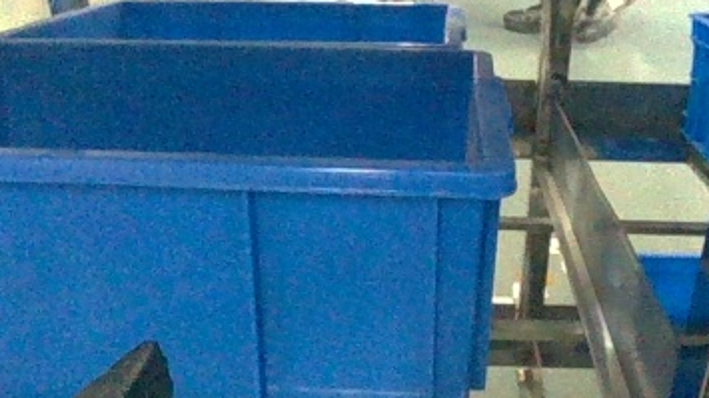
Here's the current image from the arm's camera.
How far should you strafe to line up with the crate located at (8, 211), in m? 0.237 m to the left.
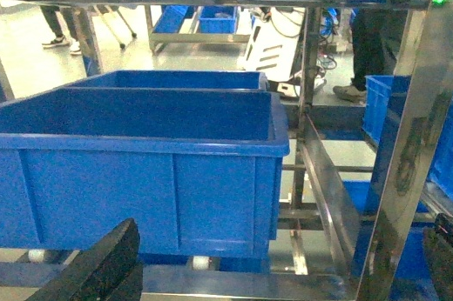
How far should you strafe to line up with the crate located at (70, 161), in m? 0.234 m to the left.
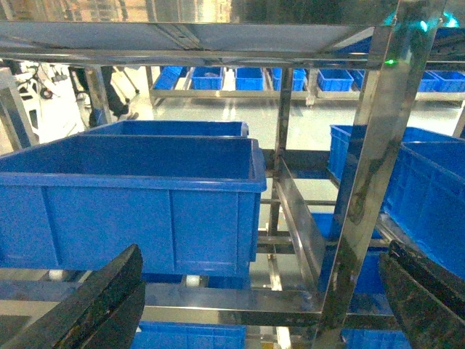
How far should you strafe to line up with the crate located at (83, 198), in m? 0.237 m to the left.
